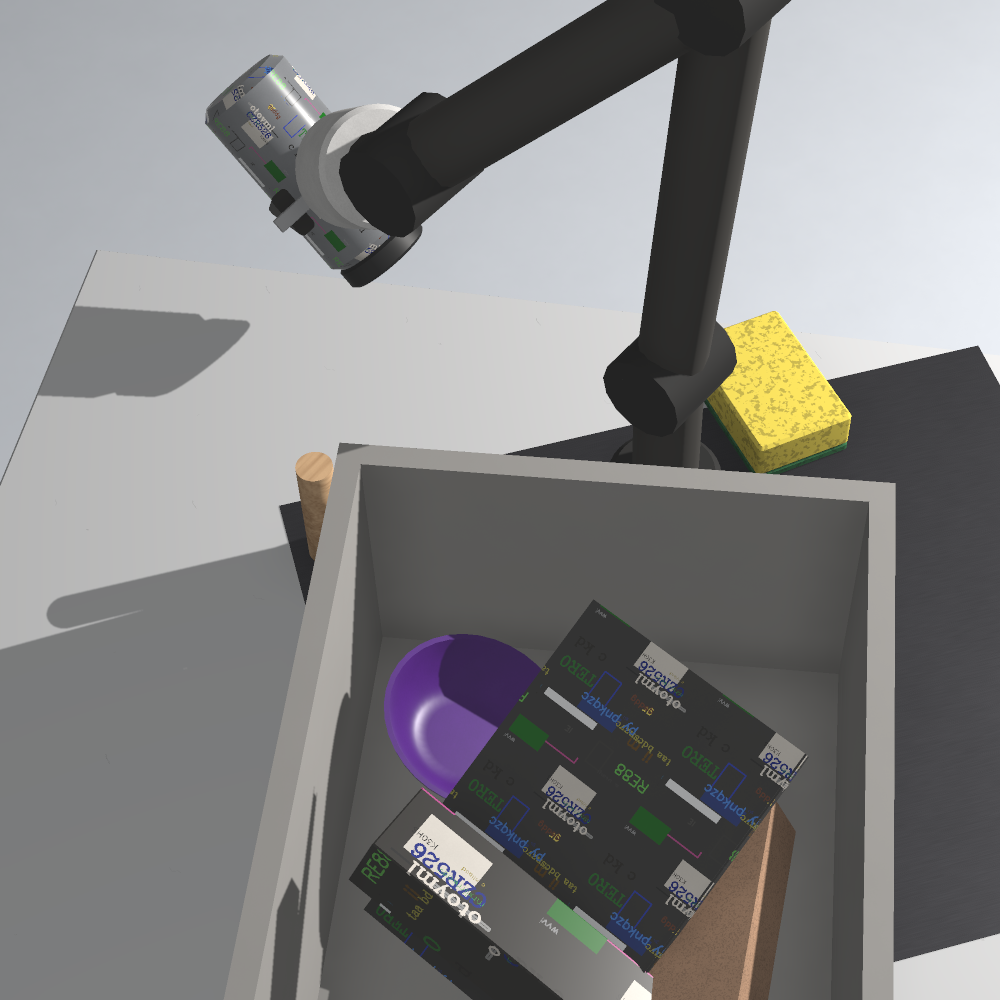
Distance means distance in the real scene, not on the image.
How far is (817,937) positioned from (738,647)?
180mm

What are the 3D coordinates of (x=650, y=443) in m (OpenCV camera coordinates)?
(0.089, -0.034, 1.269)

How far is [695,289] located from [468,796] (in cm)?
30.3

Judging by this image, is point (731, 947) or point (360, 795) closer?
point (731, 947)

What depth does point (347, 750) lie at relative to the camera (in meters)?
1.18

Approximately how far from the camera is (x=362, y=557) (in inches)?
46.68

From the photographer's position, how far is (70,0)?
8.875ft

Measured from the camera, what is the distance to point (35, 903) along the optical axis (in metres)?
1.19

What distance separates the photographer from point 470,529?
1190 mm

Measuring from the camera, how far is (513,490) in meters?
1.16

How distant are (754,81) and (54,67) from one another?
1.76 metres

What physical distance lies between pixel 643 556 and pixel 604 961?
26.3 centimetres

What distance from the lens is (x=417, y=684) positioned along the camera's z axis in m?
1.16

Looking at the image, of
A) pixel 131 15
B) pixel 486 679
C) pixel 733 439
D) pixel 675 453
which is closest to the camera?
pixel 486 679

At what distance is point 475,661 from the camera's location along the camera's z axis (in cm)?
117.6

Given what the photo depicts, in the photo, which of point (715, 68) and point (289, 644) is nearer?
point (715, 68)

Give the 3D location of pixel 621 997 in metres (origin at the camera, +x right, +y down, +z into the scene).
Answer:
(0.057, 0.233, 1.000)

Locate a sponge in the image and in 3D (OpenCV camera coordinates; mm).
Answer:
[777,400], at (176, -63, 1352)
